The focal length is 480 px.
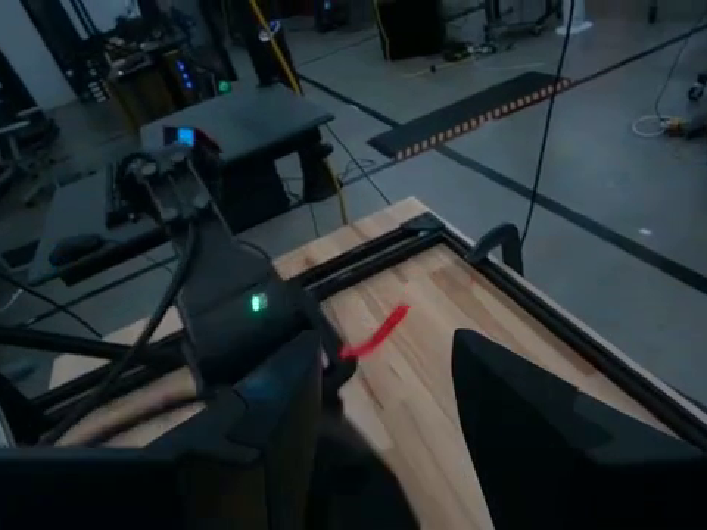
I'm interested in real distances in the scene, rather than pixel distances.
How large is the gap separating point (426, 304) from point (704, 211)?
1.89 m

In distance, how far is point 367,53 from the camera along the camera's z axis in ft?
17.77

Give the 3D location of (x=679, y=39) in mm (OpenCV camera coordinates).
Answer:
(2421, -1680, 3589)

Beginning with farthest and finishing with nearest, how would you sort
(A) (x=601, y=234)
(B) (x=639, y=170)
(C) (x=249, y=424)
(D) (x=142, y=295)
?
(D) (x=142, y=295), (B) (x=639, y=170), (A) (x=601, y=234), (C) (x=249, y=424)

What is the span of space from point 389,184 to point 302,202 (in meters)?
0.54

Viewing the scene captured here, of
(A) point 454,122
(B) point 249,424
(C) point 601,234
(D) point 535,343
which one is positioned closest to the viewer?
(B) point 249,424

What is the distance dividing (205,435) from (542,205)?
2500 millimetres

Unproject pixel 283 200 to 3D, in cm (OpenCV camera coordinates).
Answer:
(-43.0, -39.1, 291.6)

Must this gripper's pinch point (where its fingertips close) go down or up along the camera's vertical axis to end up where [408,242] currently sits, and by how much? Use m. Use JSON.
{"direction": "up", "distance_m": 0.060}

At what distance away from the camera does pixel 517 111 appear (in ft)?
10.98

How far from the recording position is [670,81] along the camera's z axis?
306.4 cm

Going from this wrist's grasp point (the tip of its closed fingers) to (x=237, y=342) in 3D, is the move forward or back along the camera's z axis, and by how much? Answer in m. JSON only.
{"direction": "forward", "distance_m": 0.160}

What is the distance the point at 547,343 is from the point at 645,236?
5.521 ft

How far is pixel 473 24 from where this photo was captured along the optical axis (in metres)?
5.03

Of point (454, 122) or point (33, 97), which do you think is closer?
point (454, 122)

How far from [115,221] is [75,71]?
468.0 cm

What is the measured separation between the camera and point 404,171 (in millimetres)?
3038

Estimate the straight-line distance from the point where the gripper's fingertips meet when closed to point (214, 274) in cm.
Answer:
21.6

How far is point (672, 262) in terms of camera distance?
183.3 cm

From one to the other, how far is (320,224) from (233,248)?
238.6 centimetres

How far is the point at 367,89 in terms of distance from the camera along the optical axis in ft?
14.92

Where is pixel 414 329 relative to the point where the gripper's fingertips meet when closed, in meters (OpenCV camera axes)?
(0.081, 0.075, 0.595)

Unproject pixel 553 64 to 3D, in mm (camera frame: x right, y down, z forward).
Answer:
(1594, -1610, 3853)

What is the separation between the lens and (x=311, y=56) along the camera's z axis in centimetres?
581.9

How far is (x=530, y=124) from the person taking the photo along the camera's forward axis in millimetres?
3119

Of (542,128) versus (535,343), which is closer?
(535,343)

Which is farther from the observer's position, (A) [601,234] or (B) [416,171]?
(B) [416,171]
